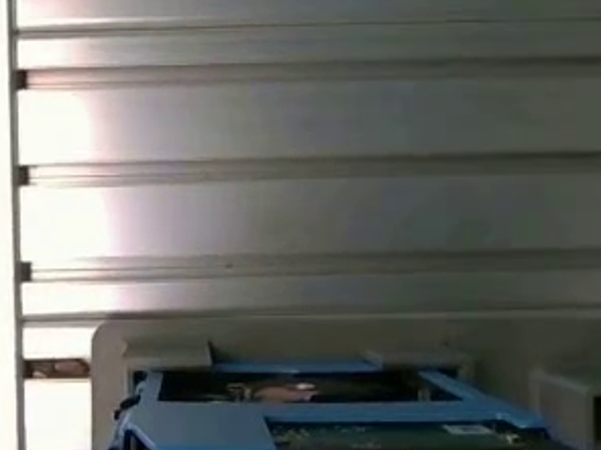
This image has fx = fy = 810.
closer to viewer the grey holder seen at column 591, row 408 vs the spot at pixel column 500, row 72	grey holder seen at column 591, row 408
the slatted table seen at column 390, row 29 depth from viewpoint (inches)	13.4
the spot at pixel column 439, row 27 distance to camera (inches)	13.5
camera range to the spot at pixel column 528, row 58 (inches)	13.7
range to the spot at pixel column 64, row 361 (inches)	12.7
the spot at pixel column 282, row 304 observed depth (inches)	13.1
